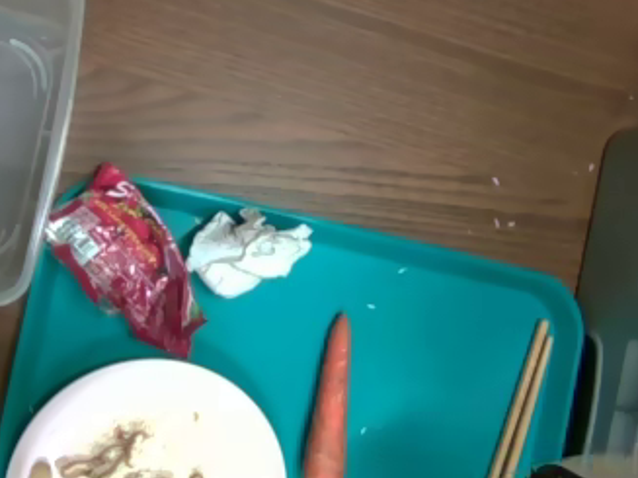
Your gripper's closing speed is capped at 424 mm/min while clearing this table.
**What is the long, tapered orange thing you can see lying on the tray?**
A carrot.

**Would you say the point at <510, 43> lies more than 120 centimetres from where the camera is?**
No

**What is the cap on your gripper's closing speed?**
My gripper's closing speed is capped at 424 mm/min.

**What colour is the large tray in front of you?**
Teal.

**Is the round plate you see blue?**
No, it's white.

